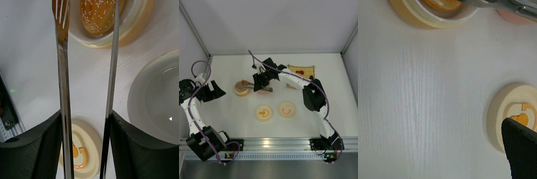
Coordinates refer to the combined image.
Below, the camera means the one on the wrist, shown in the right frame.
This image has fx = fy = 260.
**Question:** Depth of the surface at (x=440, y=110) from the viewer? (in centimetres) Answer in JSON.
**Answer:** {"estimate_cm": 35.1}

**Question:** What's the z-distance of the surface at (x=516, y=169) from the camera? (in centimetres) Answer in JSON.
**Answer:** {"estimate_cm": 12.8}

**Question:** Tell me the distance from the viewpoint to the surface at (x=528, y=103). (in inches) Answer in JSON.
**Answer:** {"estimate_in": 16.7}

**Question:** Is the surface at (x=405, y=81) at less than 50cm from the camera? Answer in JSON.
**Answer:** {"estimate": true}

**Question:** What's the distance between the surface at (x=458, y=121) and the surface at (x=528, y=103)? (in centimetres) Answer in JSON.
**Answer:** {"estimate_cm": 13.0}

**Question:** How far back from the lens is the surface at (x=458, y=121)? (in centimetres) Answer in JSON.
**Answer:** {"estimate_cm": 36.8}

